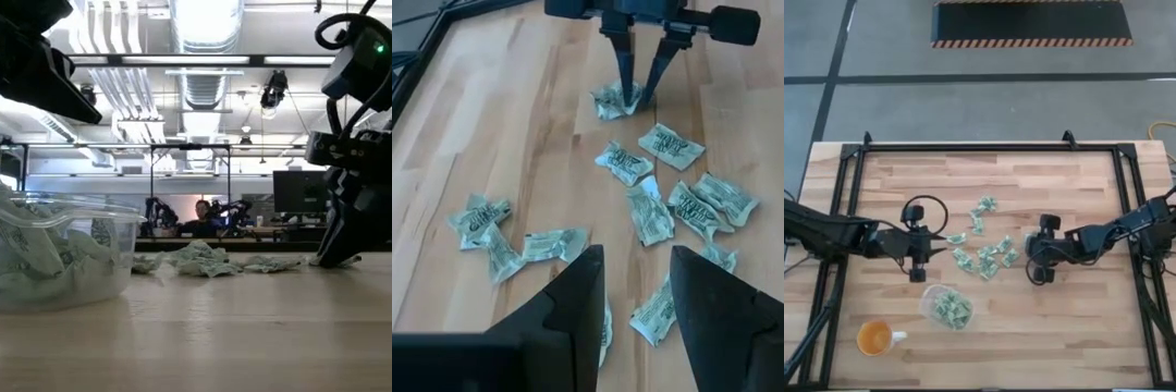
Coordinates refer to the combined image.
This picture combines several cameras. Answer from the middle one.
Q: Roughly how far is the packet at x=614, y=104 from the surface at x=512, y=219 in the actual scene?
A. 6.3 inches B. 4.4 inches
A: A.
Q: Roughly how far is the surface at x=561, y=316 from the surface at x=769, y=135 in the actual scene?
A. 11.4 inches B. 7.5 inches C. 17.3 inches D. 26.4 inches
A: A.
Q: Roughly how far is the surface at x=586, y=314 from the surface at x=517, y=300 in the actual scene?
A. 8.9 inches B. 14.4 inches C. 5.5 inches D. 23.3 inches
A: A.
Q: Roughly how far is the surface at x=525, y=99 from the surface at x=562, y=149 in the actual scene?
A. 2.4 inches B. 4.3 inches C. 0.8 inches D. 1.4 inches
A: B.
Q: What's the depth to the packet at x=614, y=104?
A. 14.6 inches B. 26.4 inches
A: A.
